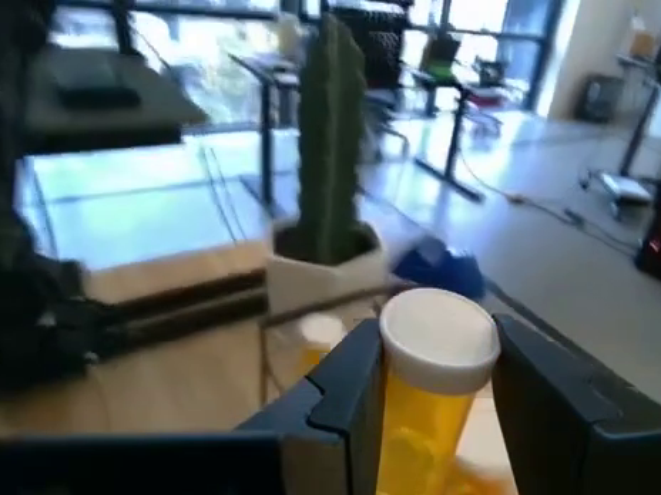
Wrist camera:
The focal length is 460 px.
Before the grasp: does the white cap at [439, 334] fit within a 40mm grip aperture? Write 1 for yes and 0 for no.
1
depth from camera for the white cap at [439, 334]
~93mm
